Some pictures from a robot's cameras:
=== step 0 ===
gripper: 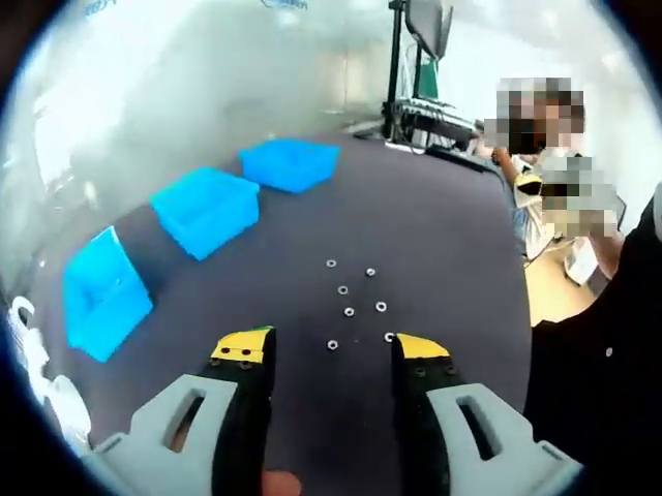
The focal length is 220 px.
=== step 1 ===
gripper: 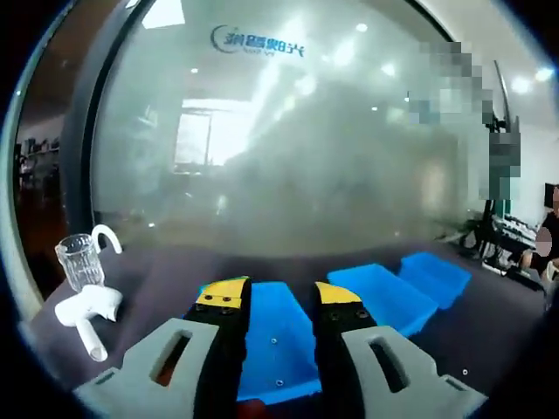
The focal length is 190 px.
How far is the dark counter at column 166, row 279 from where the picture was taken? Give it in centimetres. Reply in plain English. Roughly 26.8 centimetres.
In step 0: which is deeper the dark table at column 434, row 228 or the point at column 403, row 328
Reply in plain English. The more distant is the dark table at column 434, row 228.
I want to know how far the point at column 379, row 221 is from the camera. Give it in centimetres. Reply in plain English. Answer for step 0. That's 30.2 centimetres.
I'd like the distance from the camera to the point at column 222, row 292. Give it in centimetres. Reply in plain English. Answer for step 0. It's about 19.7 centimetres away.
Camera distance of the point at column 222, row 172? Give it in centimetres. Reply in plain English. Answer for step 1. The depth is 38.0 centimetres.
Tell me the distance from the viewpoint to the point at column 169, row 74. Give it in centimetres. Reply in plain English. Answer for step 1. 28.8 centimetres, roughly.
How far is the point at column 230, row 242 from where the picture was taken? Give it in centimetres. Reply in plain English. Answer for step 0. Somewhere near 25.4 centimetres.
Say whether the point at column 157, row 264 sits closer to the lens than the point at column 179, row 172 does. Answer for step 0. Yes
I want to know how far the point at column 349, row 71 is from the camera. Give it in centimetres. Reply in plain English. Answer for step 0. 82.4 centimetres or so.
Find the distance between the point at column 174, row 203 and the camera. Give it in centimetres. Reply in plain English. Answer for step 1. It's 36.4 centimetres away.
